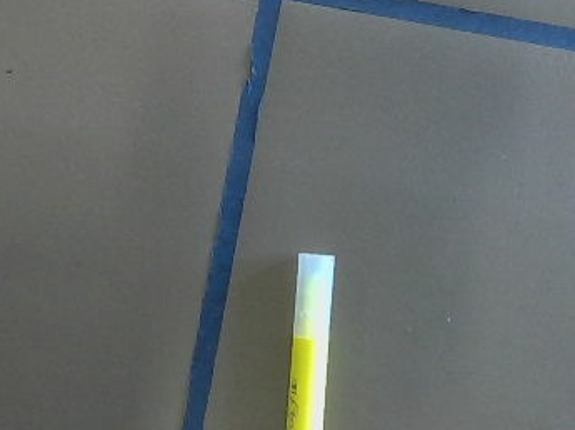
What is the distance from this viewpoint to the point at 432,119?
35.0 cm

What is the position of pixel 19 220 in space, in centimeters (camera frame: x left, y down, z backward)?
(11.9, 0.3, -33.9)

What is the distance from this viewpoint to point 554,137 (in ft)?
1.161

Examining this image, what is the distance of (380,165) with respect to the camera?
1.145ft

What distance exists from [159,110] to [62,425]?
14.5 cm

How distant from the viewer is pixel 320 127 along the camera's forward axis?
34.7 cm

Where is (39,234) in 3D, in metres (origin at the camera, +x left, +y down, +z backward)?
(0.110, 0.009, -0.339)

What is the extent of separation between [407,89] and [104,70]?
0.138 m

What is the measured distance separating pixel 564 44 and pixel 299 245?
0.152 meters

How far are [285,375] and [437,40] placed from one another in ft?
0.543

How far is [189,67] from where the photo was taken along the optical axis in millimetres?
344

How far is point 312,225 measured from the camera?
0.347 meters

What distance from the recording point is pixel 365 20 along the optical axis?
34.9 centimetres

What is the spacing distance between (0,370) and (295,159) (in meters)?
0.160

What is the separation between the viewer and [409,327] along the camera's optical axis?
34.9 cm

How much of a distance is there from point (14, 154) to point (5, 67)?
0.040 m

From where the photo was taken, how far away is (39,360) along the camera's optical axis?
33.9cm

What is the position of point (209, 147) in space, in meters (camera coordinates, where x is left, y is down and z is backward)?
(0.035, -0.030, -0.344)
